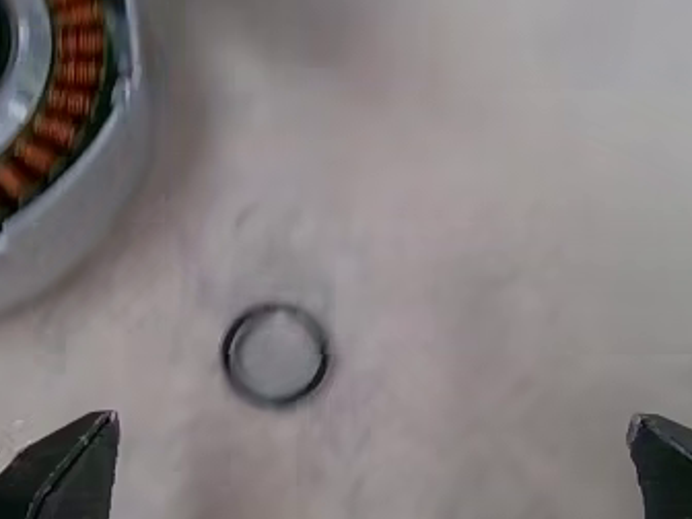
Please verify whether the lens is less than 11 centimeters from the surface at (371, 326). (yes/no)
no
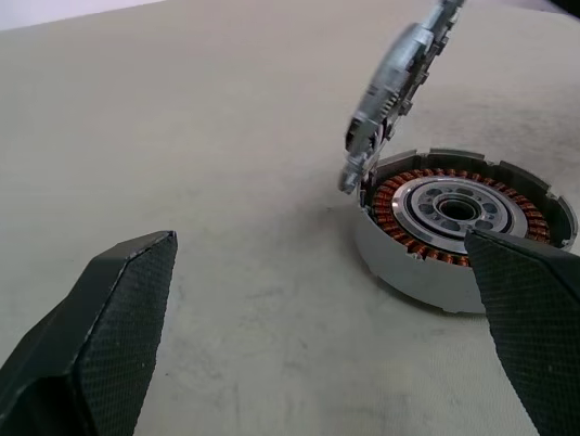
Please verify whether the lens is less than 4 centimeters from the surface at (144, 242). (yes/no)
no
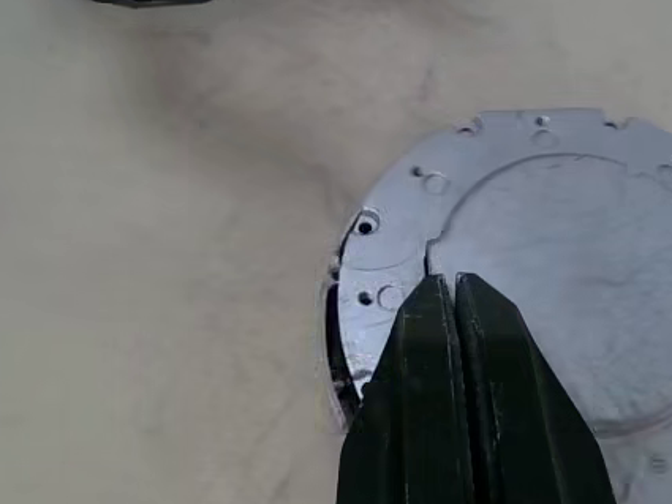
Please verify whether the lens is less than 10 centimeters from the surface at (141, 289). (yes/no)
no
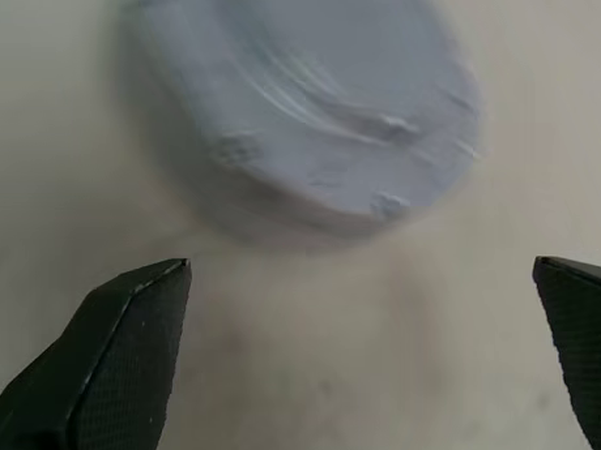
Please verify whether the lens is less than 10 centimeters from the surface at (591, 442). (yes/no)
yes
